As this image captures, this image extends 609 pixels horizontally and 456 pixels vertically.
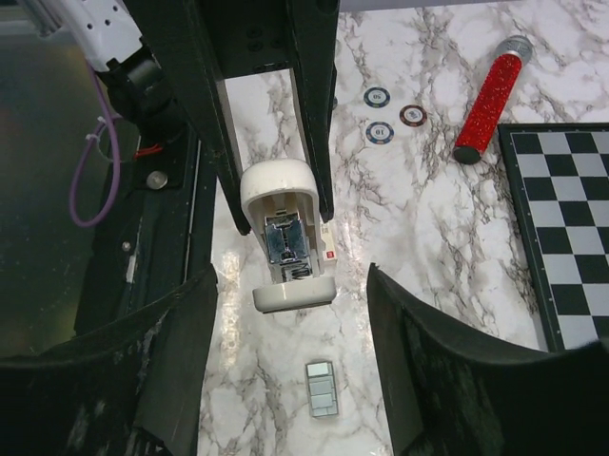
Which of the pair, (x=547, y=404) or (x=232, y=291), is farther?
(x=232, y=291)

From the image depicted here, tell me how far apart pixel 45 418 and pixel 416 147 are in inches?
20.88

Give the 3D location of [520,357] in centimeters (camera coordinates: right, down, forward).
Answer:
(3.7, 2.2, 6.3)

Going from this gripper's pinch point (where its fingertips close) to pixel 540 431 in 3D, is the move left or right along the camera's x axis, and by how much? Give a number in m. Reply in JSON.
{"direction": "right", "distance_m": 0.035}

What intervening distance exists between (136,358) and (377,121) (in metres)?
0.53

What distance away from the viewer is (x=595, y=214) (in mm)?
449

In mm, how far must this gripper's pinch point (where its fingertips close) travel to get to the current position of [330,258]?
299

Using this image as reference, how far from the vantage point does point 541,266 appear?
1.396 ft

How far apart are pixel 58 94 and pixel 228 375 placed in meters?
0.53

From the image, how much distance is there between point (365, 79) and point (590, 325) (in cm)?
44.4

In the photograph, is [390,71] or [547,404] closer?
[547,404]

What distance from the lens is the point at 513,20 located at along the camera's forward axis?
63.0 centimetres

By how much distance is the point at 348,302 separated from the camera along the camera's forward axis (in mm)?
440

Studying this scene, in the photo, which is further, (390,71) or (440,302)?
(390,71)

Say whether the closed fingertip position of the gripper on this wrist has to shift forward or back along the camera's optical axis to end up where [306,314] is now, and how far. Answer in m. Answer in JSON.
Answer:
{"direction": "forward", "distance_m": 0.287}

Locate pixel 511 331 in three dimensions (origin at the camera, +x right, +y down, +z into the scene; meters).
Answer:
(0.230, 0.114, 0.417)

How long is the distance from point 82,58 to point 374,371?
68.4cm

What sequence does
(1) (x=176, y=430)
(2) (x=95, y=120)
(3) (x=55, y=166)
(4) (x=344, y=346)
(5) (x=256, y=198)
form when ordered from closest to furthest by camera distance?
(1) (x=176, y=430) < (5) (x=256, y=198) < (4) (x=344, y=346) < (3) (x=55, y=166) < (2) (x=95, y=120)

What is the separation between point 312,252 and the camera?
0.499 feet

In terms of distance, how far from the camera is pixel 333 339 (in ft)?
1.39

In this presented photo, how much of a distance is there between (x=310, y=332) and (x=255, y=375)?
0.08 meters

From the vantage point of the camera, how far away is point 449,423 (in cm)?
6.6

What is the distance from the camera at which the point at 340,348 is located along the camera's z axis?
1.374ft

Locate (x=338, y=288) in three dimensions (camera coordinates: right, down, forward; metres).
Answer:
(0.037, 0.070, 0.448)

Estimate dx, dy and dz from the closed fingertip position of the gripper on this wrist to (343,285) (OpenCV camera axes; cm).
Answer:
(4.9, 4.7, 30.0)

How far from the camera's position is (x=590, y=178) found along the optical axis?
1.543ft

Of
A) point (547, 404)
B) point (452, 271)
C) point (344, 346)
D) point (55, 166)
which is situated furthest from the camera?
point (55, 166)
